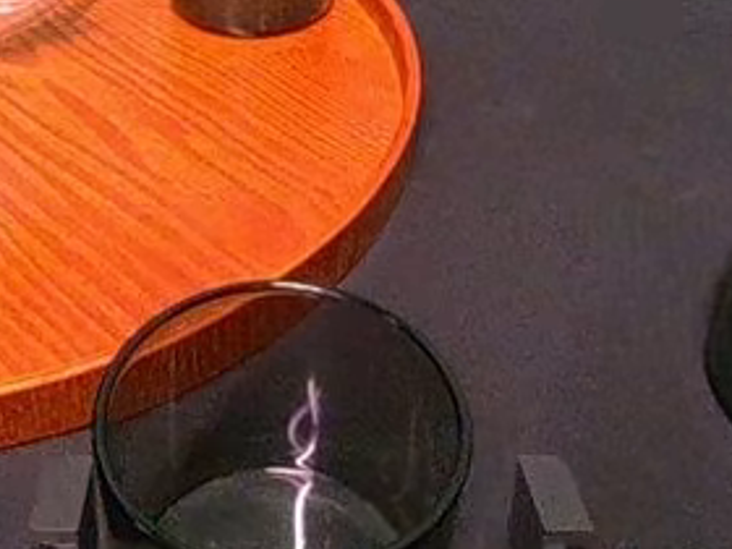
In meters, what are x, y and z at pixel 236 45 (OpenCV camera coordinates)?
(-0.049, -0.087, 0.381)

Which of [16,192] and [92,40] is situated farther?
[92,40]

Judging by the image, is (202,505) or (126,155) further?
(126,155)

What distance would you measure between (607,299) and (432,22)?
164mm

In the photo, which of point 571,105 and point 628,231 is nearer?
point 628,231

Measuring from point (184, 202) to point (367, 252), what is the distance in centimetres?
5.7

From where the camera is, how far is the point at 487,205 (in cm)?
32.6

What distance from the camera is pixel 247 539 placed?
0.21 metres

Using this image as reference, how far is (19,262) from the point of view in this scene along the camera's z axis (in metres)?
0.28

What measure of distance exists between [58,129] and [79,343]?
0.10 m

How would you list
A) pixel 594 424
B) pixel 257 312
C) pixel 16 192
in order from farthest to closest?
pixel 16 192 > pixel 594 424 > pixel 257 312

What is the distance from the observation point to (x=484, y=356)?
27.7cm

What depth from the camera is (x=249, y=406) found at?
0.717ft

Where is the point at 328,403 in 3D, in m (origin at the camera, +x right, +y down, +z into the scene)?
(-0.008, 0.026, 0.215)

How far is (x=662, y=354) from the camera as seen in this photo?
283mm

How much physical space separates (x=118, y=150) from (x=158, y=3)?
10.1 cm

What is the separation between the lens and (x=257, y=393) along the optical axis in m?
0.22

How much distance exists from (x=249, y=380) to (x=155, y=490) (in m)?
0.03

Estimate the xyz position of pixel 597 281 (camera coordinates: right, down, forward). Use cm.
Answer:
(6.6, 0.1, 30.3)

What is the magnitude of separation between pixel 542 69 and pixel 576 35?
32mm

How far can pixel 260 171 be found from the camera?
324mm

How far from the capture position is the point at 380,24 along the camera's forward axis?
39.0 centimetres

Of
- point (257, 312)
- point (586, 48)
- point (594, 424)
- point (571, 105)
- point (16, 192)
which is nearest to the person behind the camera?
point (257, 312)
